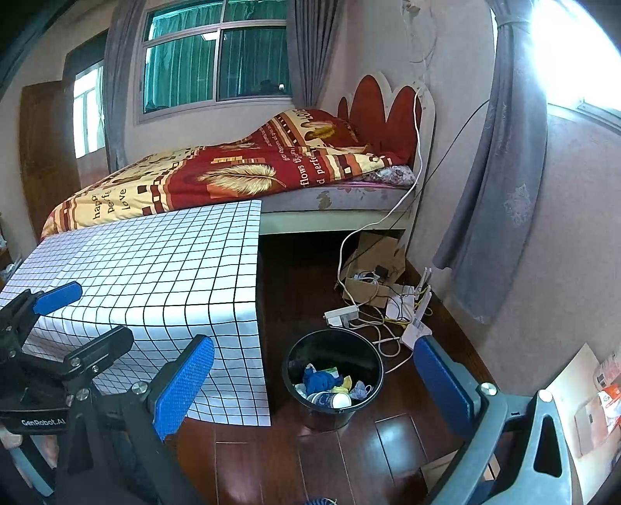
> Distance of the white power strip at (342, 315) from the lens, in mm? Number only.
904
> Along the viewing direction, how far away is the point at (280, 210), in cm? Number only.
91.1
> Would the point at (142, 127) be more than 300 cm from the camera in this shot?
No
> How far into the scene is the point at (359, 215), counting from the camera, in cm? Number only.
100.1
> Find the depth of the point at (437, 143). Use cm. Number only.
82.8
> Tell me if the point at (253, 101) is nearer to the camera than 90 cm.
No
